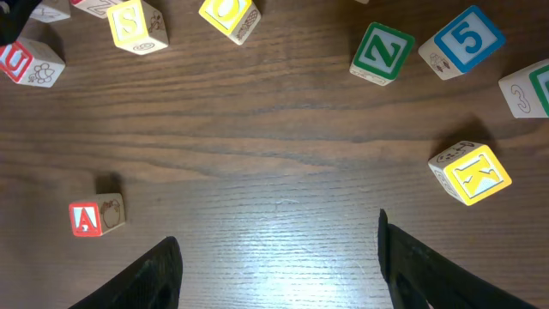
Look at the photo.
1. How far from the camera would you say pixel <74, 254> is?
about 284 mm
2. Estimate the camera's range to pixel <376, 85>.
about 210 mm
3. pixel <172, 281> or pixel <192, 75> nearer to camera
pixel <172, 281>
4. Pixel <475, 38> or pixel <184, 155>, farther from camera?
pixel <184, 155>
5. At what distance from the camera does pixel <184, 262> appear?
about 260 mm
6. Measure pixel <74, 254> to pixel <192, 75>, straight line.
about 224 mm
